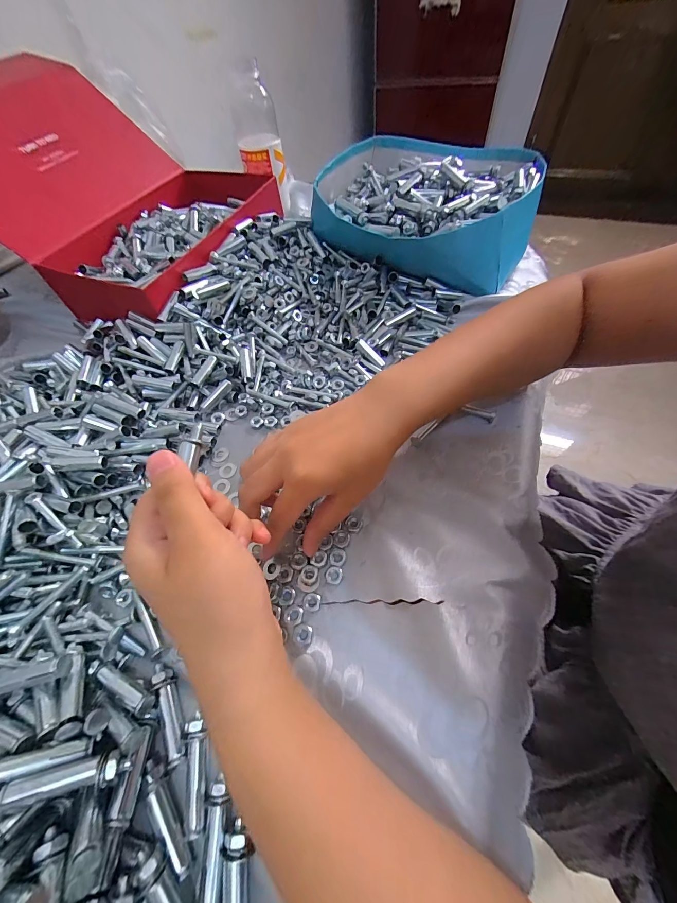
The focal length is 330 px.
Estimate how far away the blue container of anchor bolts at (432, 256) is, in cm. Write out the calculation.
Edge pixels: (311, 209), (538, 209)
True size: about 31.4 cm
Size in pixels = 538 - 311 = 227 px
Distance = focal length * true size / size in pixels = 330 * 31.4 / 227 = 45.6 cm
